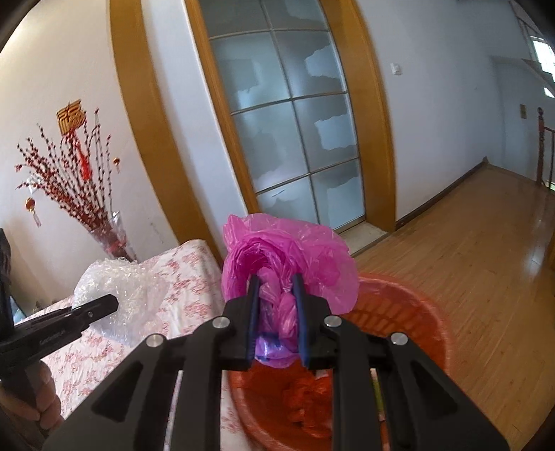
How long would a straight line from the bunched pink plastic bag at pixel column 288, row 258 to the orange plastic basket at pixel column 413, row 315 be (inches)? Somewhere around 10.0 in.
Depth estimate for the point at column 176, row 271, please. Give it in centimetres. I'd estimate 45.5 cm.
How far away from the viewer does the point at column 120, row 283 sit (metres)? Close to 0.181 m.
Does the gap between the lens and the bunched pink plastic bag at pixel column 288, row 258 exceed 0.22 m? no
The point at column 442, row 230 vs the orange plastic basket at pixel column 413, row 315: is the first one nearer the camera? no
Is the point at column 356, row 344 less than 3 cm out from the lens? no
